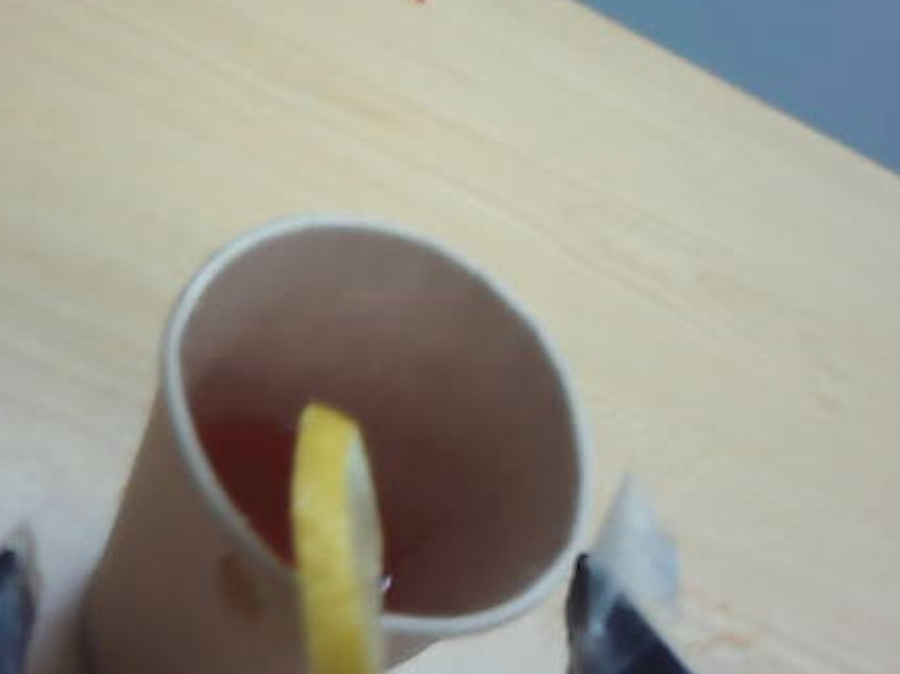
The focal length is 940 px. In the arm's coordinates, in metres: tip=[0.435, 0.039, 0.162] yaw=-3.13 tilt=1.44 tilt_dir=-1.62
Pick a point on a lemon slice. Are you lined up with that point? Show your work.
Lemon slice: pixel (337, 529)
Where the gripper would land if lowered vertically: (275, 613)
Offset right in the image ≈ 0.005 m
Offset up in the image ≈ 0.010 m
Image right, in the arm's axes = (cos(yaw), sin(yaw)) = (cos(-3.13), sin(-3.13)) = (-1.000, -0.012)
Image up, in the arm's axes = (-sin(yaw), cos(yaw)) = (0.012, -1.000)
Move = offset right × image right + offset up × image up = 0.005 × (-1.000, -0.012) + 0.010 × (0.012, -1.000) = (-0.005, -0.010) m
Goal = tip + move = (0.435, 0.039) + (-0.005, -0.010) = (0.430, 0.029) m
Length of the move = √((-0.005)² + (-0.010)²) = 0.011 m
Lined up (within 0.02 m)? 0.011 < 0.02, so yes
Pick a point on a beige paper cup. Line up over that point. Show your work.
Beige paper cup: pixel (352, 313)
Where the gripper would land if lowered vertically: (275, 613)
Offset right in the image ≈ 0.018 m
Offset up in the image ≈ 0.081 m
Image right, in the arm's axes = (cos(yaw), sin(yaw)) = (cos(-3.13), sin(-3.13)) = (-1.000, -0.012)
Image up, in the arm's axes = (-sin(yaw), cos(yaw)) = (0.012, -1.000)
Move = offset right × image right + offset up × image up = 0.018 × (-1.000, -0.012) + 0.081 × (0.012, -1.000) = (-0.017, -0.081) m
Goal = tip + move = (0.435, 0.039) + (-0.017, -0.081) = (0.418, -0.042) m
Length of the move = √((-0.017)² + (-0.081)²) = 0.083 m
Lined up already (within 0.02 m)? 0.083 ≥ 0.02, so no
